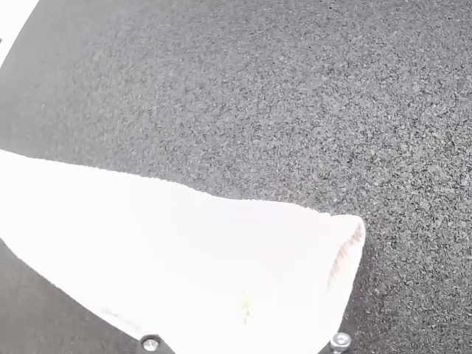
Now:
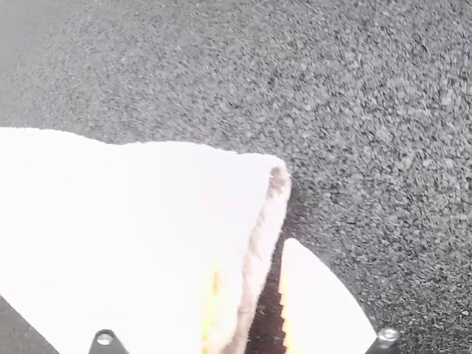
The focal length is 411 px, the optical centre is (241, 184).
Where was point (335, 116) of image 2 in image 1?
[395, 191]
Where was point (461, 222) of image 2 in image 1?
[469, 260]
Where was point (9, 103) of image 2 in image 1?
[85, 141]
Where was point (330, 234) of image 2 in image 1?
[390, 267]
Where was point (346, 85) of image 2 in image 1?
[402, 169]
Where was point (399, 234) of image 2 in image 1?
[432, 268]
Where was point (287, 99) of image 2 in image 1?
[362, 177]
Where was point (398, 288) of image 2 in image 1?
[431, 300]
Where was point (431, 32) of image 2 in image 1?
[459, 132]
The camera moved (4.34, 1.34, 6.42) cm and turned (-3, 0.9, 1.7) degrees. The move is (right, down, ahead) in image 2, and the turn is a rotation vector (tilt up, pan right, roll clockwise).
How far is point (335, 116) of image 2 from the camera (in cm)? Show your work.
Same point in image 1: (395, 191)
Lens distortion: too large to triangulate
Estimated depth ≈ 13.0 cm
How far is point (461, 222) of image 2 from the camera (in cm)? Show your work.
Same point in image 1: (469, 260)
Lens distortion: too large to triangulate
Estimated depth ≈ 10.0 cm
